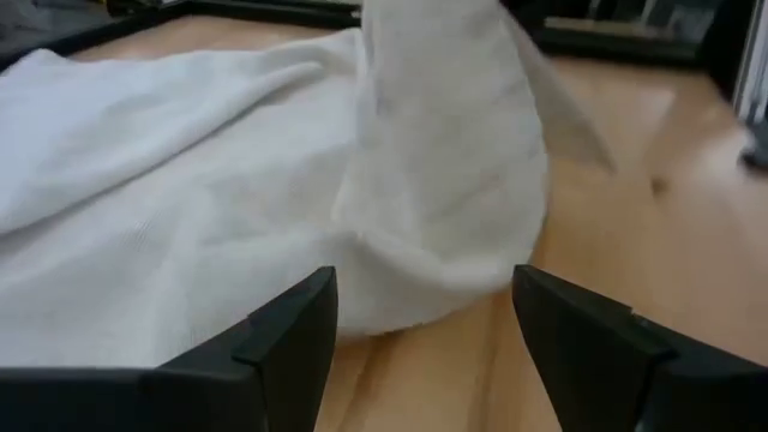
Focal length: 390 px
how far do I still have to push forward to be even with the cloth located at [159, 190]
about 0.146 m
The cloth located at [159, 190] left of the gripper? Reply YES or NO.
YES
